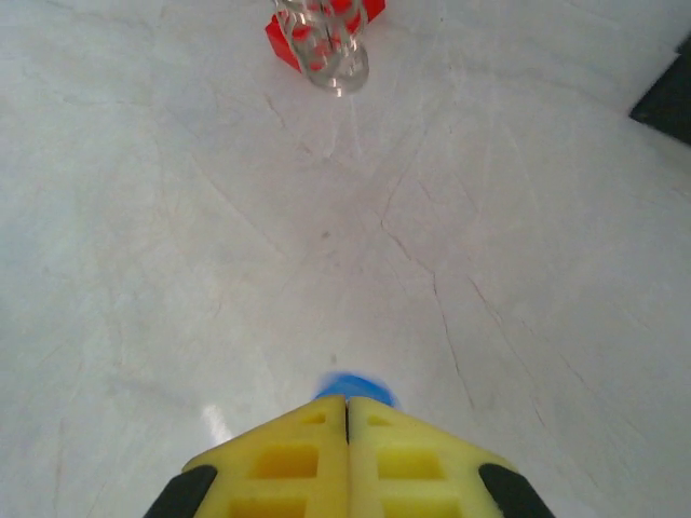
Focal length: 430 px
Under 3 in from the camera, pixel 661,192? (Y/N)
N
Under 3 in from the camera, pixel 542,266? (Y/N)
N
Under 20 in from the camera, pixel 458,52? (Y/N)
Y
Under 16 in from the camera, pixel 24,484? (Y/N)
Y
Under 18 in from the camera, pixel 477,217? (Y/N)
Y
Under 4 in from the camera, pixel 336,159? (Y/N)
N
